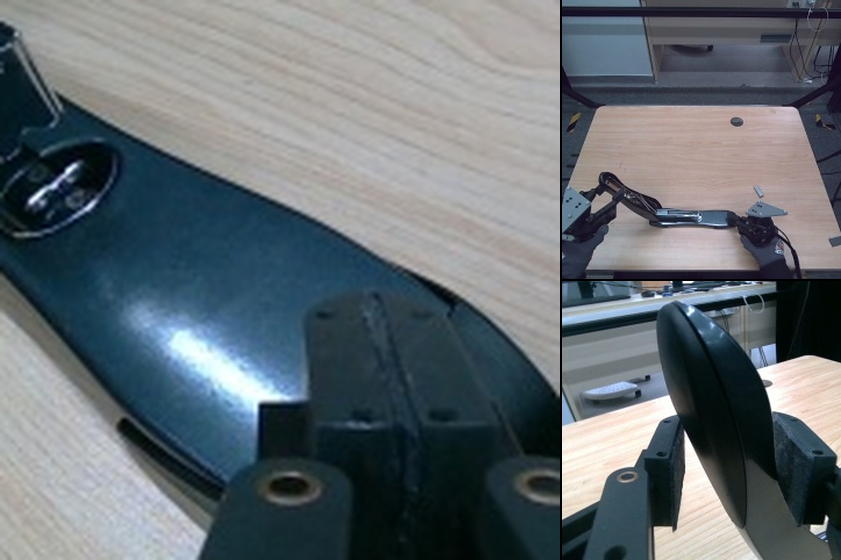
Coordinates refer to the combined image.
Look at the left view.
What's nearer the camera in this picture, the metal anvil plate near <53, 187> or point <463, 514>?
Point <463, 514>
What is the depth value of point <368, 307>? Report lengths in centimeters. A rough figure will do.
10 cm
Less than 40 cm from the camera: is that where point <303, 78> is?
Yes
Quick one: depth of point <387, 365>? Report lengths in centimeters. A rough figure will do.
8 cm
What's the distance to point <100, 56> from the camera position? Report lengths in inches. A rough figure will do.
9 in
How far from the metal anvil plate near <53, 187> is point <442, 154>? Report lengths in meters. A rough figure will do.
0.08 m
